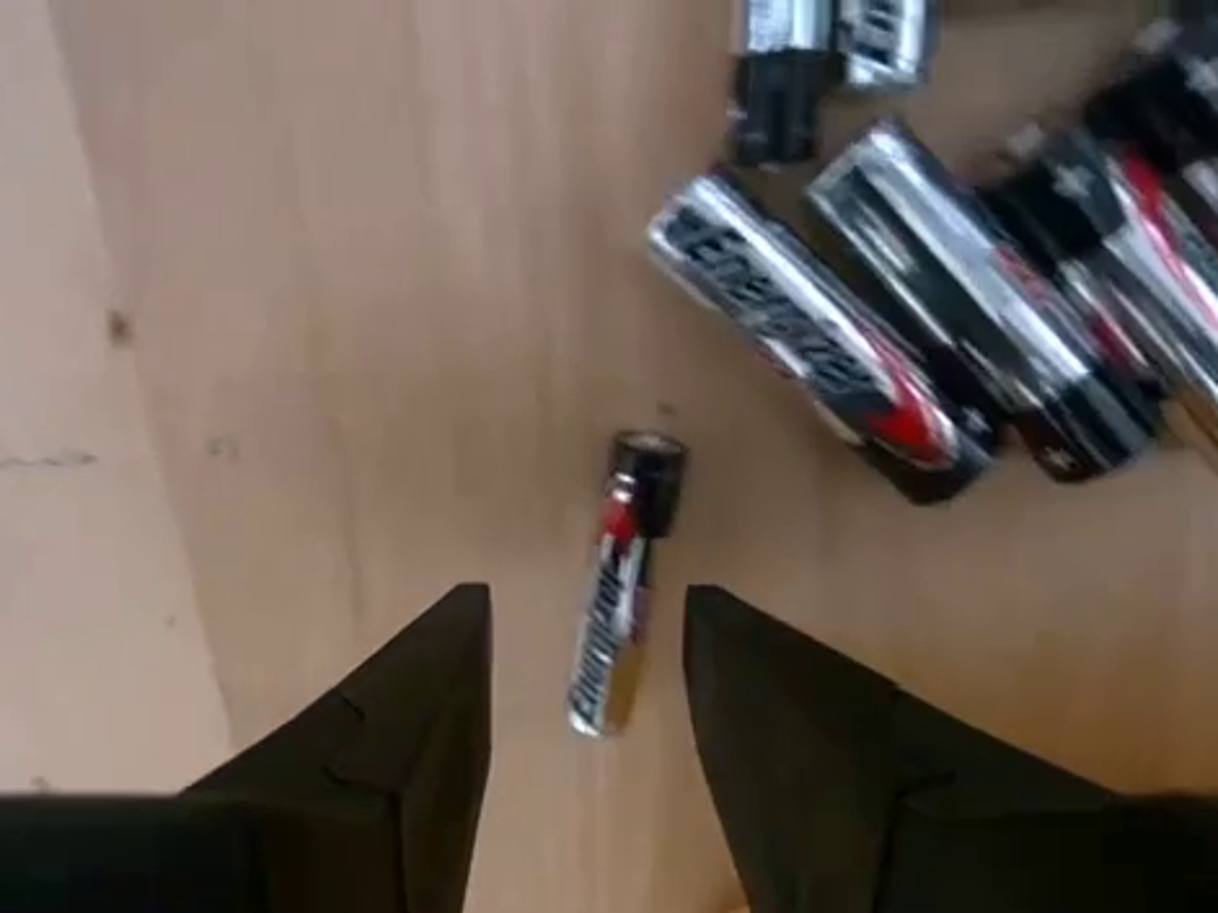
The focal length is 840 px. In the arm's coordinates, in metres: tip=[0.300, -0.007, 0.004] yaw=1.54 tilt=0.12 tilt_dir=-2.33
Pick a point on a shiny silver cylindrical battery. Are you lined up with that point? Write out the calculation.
Shiny silver cylindrical battery: pixel (1082, 205)
Spot straight below the gripper: (607, 585)
Offset right in the image ≈ 0.050 m
Offset up in the image ≈ 0.052 m
Image right, in the arm's axes = (cos(yaw), sin(yaw)) = (cos(1.54), sin(1.54)) = (0.031, 1.000)
Image up, in the arm's axes = (-sin(yaw), cos(yaw)) = (-1.000, 0.031)
Move = offset right × image right + offset up × image up = 0.050 × (0.031, 1.000) + 0.052 × (-1.000, 0.031) = (-0.050, 0.052) m
New position = tip + move = (0.300, -0.007) + (-0.050, 0.052) = (0.250, 0.045) m
Length of the move = √((-0.050)² + 0.052²) = 0.072 m
Lined up (within 0.02 m)? 0.072 ≥ 0.02, so no
